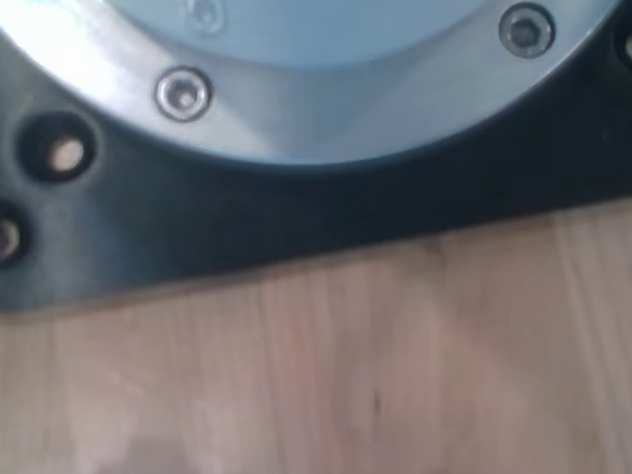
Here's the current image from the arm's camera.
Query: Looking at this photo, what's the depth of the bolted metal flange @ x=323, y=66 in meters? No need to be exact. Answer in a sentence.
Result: The depth is 0.14 m.
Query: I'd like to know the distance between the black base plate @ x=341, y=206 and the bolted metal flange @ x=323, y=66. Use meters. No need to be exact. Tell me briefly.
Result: Roughly 0.03 m in a straight line.
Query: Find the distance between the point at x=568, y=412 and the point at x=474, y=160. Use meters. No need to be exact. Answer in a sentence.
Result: The distance is about 0.05 m.
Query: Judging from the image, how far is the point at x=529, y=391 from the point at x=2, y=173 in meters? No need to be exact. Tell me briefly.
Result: 0.09 m or so.
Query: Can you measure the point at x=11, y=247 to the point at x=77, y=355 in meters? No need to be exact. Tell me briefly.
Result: Straight line: 0.02 m.
